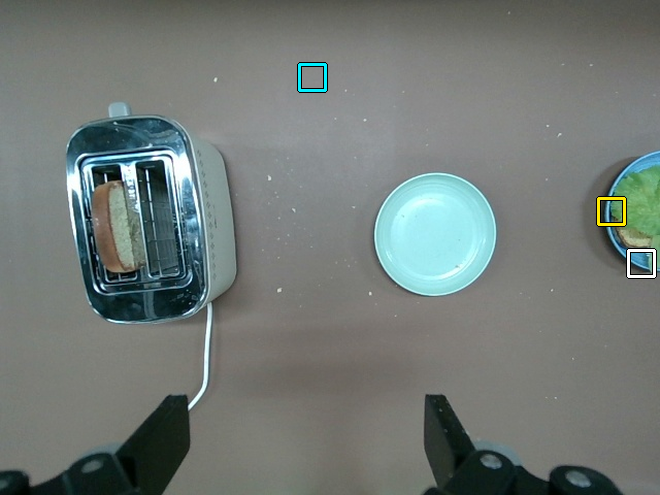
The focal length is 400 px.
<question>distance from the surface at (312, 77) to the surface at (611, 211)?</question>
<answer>Around 53.4 centimetres, point to point.</answer>
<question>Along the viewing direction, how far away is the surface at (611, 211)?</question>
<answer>Somewhere near 65.2 centimetres.</answer>
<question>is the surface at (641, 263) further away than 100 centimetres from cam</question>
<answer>no</answer>
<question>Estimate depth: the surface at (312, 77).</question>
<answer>Maybe 63.7 centimetres.</answer>
